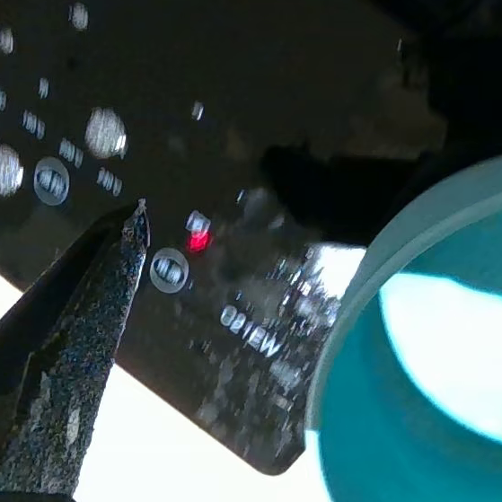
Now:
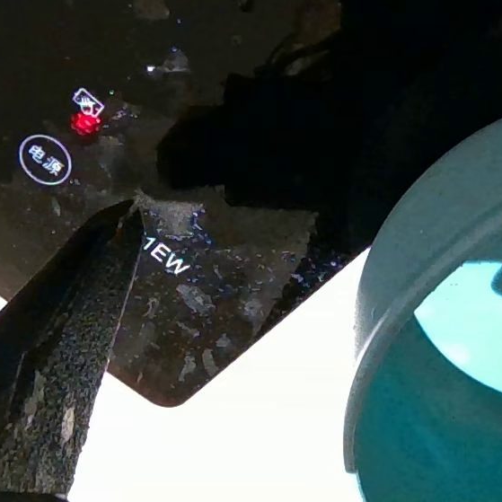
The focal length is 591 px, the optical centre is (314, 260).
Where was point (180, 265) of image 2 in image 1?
[271, 347]
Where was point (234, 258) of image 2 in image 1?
[315, 336]
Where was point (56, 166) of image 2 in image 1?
[176, 276]
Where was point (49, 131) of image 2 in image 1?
[173, 248]
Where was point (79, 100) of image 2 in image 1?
[193, 220]
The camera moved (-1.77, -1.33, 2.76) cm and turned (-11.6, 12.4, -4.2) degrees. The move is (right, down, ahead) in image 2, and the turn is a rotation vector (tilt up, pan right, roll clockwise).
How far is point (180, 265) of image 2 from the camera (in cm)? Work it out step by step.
In image 1: (271, 347)
Lens distortion: small
Without the rotation = (271, 347) rotated by (11.6, -12.4, 4.2) degrees = (137, 219)
Disparity in y = 219 - 265 = -46 px
Pixels from centre = 219 - 260 = -41 px
Depth = (focal length * move down - pixels from centre * move ahead) / disparity = (591 * (-1.33) - (-41) * 2.76) / (-46) = (-786.03 - (-113.16)) / (-46) = -672.87 / (-46) = 14.6 cm
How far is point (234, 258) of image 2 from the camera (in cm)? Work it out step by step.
In image 1: (315, 336)
Lens distortion: small
Without the rotation = (315, 336) rotated by (11.6, -12.4, 4.2) degrees = (184, 211)
Disparity in x = 184 - 234 = -50 px
Pixels from centre = 184 - 314 = -130 px
Depth = (focal length * move right - pixels from centre * move ahead) / disparity = (591 * (-1.77) - (-130) * 2.76) / (-50) = (-1046.07 - (-358.8)) / (-50) = -687.27 / (-50) = 13.7 cm
